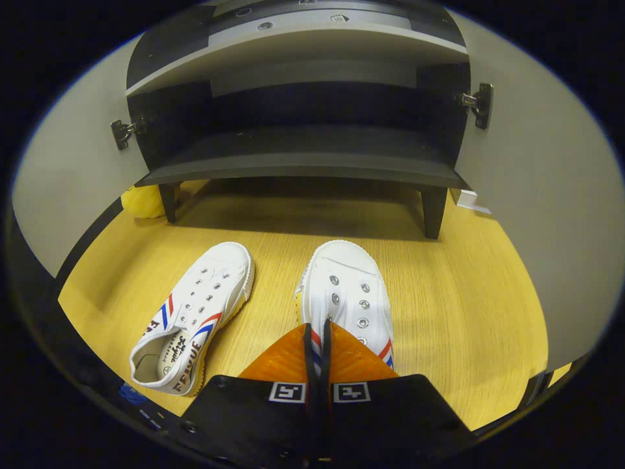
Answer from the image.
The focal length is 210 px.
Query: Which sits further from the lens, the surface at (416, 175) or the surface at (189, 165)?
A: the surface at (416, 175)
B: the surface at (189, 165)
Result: B
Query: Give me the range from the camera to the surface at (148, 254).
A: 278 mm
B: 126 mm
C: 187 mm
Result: A
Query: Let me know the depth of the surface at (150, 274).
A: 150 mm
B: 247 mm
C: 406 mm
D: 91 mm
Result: B
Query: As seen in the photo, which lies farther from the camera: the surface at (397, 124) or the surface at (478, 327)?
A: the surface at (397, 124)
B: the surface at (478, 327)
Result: A
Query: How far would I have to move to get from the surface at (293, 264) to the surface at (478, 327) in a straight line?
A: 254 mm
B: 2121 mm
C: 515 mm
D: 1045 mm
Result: A
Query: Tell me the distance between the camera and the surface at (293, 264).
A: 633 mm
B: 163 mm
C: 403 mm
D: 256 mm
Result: D
